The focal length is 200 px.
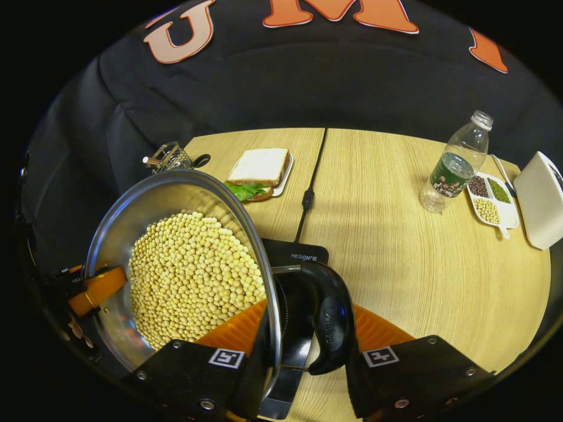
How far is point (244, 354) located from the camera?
0.07 meters

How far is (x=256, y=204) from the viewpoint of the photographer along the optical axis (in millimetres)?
384

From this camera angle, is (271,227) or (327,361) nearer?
(327,361)

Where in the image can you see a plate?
(281, 185)

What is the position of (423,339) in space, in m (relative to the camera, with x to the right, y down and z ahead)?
(0.064, 0.069, 0.053)

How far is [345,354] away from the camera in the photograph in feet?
0.24

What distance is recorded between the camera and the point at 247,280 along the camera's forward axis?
15.2 cm

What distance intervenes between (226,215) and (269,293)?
100 millimetres

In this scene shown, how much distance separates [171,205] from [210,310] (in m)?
0.13

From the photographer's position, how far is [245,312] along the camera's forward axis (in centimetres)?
11.3

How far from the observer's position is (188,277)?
0.557 ft

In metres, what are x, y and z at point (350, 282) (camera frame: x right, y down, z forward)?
(0.103, 0.122, 0.263)

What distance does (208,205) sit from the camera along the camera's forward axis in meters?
0.18

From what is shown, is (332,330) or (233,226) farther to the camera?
(233,226)

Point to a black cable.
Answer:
[310, 194]

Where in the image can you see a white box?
(547, 199)

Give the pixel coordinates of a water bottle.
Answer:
[454, 164]

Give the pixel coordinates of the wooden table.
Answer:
(398,268)

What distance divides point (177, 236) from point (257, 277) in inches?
4.38

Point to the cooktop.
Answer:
(301, 258)

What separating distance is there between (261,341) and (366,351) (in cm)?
5.4

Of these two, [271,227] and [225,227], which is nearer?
[225,227]

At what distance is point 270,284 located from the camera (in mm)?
100
